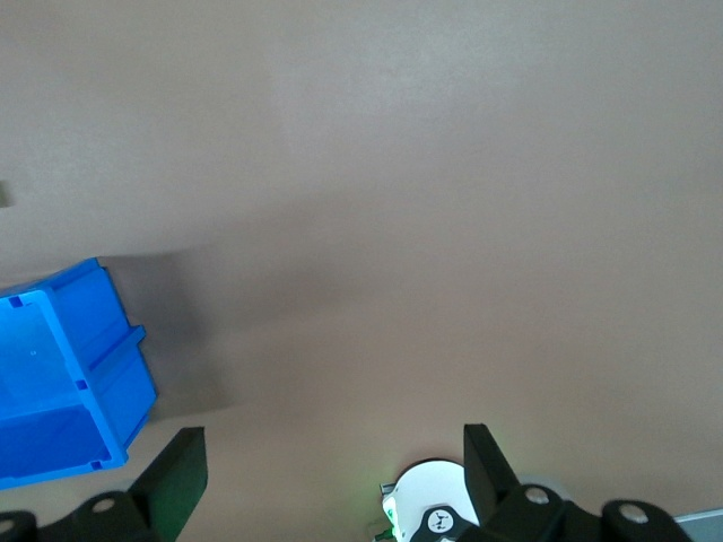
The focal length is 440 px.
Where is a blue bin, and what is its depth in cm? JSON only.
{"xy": [73, 426], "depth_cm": 63.4}
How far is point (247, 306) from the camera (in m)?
0.655
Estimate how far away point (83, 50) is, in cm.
54.1
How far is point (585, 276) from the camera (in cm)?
64.5
